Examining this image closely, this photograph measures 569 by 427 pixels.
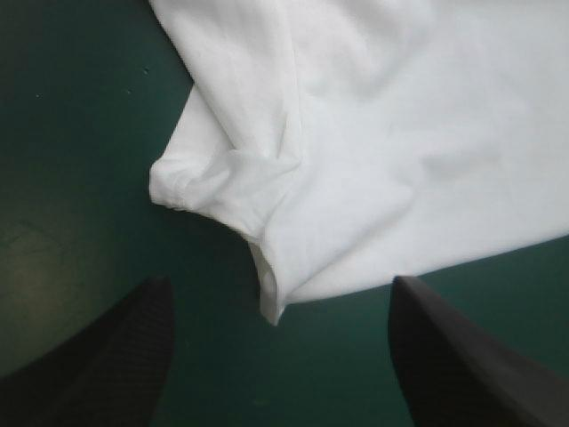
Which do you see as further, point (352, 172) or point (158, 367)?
point (352, 172)

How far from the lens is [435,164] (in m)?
0.25

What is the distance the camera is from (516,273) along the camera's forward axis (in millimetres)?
256

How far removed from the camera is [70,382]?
70 mm

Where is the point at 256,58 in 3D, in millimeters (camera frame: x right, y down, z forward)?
(-12, -65, 214)

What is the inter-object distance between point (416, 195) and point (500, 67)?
0.09 meters

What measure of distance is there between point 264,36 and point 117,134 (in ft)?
0.29

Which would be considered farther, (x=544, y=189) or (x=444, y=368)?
(x=544, y=189)

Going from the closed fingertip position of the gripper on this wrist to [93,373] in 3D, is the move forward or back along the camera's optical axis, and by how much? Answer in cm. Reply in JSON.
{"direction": "back", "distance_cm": 4.7}

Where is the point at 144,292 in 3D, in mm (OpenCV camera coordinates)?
(-32, 24, 104)

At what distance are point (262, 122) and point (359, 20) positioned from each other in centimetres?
8.4

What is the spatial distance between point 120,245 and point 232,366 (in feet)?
0.29

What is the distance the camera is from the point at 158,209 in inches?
9.08

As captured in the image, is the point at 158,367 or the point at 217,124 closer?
the point at 158,367

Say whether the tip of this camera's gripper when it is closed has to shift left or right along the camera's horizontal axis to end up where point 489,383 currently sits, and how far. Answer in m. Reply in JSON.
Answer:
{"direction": "right", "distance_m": 0.031}

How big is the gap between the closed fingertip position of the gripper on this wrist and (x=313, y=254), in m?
0.09

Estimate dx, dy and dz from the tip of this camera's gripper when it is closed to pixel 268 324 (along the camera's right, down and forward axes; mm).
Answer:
(-8, 41, 120)

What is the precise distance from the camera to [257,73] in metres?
0.21

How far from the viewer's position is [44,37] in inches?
8.73

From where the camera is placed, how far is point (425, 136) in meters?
0.25

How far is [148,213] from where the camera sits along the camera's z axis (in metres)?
0.23

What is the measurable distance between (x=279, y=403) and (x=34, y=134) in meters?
0.19

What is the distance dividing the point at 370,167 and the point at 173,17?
129mm

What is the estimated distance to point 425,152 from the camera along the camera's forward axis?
247 millimetres

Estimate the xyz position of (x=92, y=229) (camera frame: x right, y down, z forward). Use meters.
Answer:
(-0.097, 0.019, 0.227)
